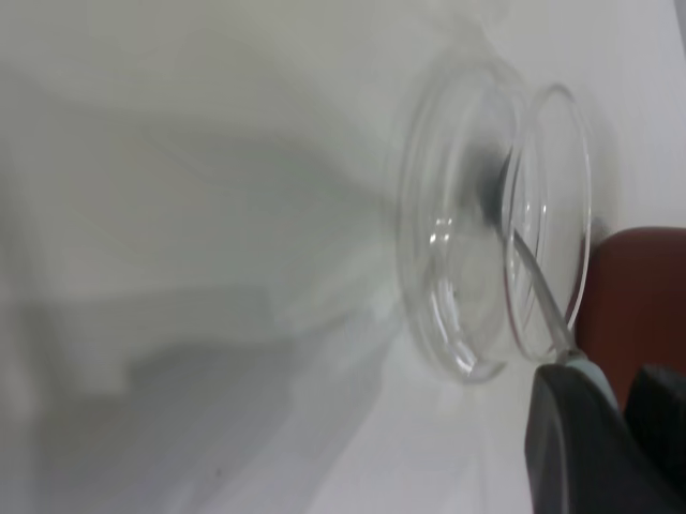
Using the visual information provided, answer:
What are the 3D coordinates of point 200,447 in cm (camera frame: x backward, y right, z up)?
(-11.5, -2.6, -3.2)

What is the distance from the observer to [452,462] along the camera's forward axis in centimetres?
19.9

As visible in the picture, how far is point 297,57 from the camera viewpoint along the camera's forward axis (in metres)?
0.13

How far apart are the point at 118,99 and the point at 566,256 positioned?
0.23 meters

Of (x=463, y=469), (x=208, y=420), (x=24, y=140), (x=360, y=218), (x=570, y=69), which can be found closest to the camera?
(x=24, y=140)

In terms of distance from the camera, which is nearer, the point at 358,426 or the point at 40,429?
the point at 40,429

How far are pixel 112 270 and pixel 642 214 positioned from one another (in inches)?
16.17

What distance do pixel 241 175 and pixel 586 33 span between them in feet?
0.78

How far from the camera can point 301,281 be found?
132mm

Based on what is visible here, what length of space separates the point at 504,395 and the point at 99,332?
17.0 cm

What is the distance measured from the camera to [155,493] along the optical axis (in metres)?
0.11

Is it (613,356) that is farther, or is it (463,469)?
(613,356)

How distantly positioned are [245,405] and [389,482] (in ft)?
0.20

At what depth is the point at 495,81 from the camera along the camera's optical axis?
207 mm

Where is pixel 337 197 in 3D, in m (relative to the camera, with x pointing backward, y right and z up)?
(-0.140, -0.003, 0.014)

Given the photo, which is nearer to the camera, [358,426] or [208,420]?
[208,420]

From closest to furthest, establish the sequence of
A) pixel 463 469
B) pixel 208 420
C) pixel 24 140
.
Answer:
1. pixel 24 140
2. pixel 208 420
3. pixel 463 469

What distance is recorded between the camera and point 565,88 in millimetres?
271

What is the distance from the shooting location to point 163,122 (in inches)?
4.06

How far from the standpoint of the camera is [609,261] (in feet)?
0.96

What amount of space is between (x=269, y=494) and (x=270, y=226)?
0.172ft

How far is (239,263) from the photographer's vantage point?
0.387 feet

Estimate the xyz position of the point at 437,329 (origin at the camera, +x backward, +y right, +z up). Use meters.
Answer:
(-0.188, 0.025, -0.019)
